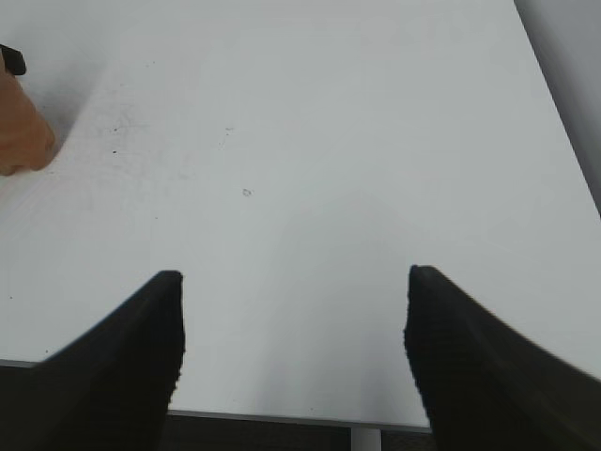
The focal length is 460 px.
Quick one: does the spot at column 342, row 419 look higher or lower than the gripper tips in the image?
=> Lower.
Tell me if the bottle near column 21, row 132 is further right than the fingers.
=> Nope.
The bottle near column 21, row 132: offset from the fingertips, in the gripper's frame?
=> 224 millimetres left, 28 millimetres down and 283 millimetres forward.
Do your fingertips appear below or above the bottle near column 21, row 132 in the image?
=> Below.
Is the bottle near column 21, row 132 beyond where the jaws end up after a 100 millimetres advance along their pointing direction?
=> Yep.
